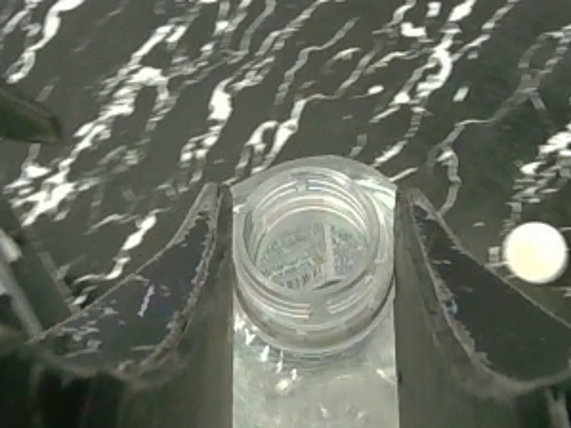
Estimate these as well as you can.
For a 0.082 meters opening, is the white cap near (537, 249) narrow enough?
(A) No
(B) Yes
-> (B)
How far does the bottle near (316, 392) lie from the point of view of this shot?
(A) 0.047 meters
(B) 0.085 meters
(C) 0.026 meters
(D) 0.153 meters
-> (D)
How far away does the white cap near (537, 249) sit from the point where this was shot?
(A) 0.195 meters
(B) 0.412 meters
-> (B)
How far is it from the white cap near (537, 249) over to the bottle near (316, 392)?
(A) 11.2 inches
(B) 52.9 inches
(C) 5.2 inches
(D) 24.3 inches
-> (A)
